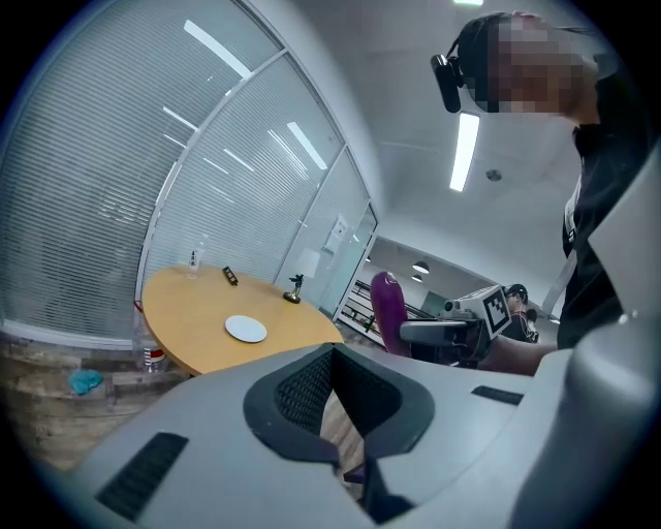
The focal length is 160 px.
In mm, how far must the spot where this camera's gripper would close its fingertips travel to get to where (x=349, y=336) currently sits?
2970

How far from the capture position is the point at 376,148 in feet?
6.630

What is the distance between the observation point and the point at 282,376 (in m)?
0.062

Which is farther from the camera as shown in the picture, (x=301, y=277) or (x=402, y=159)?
(x=402, y=159)

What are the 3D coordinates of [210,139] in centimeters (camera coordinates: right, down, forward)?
(-70.5, -74.0, 62.4)

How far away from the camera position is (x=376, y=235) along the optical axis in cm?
324.1

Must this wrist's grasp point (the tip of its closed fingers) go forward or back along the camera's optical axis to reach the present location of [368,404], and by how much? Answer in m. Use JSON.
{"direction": "back", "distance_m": 0.046}

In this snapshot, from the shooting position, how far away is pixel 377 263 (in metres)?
4.838

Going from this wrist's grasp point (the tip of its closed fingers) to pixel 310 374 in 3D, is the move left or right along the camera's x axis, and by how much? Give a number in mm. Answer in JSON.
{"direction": "left", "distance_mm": 19}

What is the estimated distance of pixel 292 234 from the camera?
4.852ft

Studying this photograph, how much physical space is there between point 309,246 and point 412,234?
2.266 metres

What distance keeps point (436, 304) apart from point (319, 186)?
4577 millimetres

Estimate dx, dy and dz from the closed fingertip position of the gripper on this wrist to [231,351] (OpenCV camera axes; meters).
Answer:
(-0.297, 0.196, 0.268)

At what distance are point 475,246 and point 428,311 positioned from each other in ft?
8.186

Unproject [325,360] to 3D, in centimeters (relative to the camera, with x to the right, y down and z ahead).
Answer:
(-0.3, 6.1, 9.3)

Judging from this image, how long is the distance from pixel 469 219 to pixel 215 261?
3990 millimetres

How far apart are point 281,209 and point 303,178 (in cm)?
35.8

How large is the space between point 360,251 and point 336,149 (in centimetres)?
201.5

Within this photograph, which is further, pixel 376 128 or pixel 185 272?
pixel 376 128

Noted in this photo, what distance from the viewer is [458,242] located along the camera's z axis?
250.4cm

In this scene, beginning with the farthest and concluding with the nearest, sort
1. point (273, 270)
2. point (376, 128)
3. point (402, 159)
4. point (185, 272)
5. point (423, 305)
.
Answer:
1. point (423, 305)
2. point (402, 159)
3. point (376, 128)
4. point (273, 270)
5. point (185, 272)

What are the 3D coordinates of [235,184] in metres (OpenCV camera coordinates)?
(-0.632, -0.547, 0.878)

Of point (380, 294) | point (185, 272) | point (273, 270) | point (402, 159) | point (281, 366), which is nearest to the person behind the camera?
point (281, 366)

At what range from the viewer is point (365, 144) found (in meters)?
1.769

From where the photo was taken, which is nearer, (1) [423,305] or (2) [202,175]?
(2) [202,175]

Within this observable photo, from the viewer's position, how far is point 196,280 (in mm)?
640

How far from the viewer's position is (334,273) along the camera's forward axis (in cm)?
246.5
